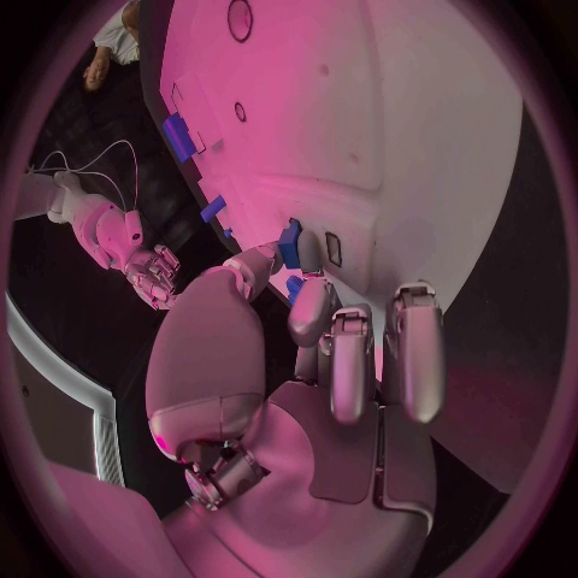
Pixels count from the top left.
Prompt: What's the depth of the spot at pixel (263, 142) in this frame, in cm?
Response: 9.2 cm, roughly.

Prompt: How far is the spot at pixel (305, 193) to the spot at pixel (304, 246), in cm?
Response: Around 3.0 cm, point to point.

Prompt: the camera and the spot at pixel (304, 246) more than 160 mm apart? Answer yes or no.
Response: No

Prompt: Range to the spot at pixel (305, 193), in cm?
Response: That's 10.6 cm.

